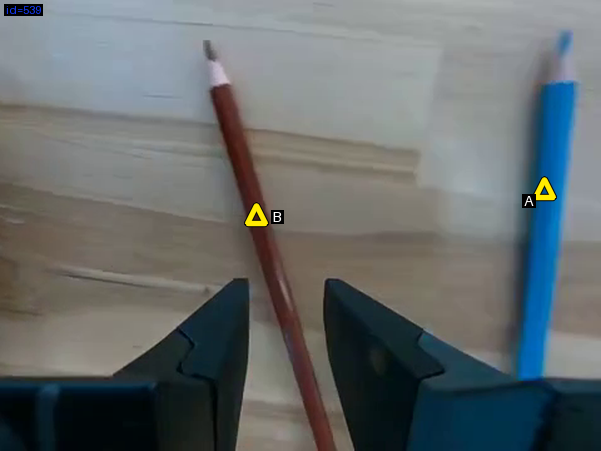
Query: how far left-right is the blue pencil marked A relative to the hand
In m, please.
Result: I'd say 0.08 metres to the right.
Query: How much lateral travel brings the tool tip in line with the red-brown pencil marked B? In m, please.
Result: Around 0.01 metres to the left.
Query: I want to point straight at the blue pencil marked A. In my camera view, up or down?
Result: Looks like up.
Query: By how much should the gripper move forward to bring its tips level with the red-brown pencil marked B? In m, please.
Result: Roughly 0.03 metres ahead of the tips.
